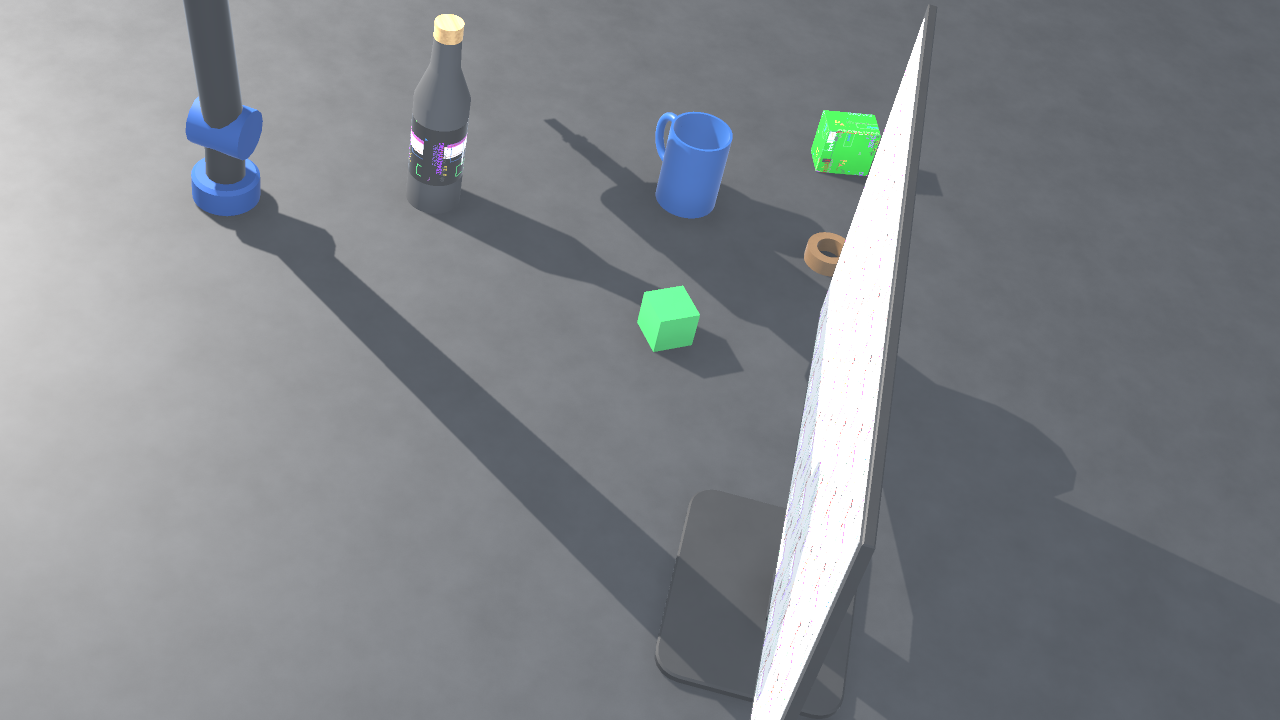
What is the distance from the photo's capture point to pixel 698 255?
1.742m

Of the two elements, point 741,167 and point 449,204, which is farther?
point 741,167

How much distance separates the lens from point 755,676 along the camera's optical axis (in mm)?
1354

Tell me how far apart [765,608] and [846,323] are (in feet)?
0.954

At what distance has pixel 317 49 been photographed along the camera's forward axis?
1.886m

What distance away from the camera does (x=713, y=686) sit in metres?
1.341

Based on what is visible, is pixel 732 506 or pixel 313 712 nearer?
pixel 313 712

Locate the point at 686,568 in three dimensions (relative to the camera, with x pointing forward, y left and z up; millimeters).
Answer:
(1423, -43, -191)

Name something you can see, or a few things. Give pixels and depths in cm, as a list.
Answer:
- bottle [439, 124]: 162.7 cm

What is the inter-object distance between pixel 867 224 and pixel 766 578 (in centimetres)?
34.4

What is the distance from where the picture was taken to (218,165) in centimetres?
162.1

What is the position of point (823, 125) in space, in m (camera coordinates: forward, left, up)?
(1.864, -0.220, 0.282)

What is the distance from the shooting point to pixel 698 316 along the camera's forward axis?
1.610 m

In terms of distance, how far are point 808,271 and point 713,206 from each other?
0.451 ft

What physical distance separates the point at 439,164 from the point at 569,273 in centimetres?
18.2

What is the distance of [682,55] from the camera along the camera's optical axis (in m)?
2.007

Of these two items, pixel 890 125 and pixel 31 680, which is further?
pixel 890 125

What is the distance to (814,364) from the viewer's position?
1.468 meters
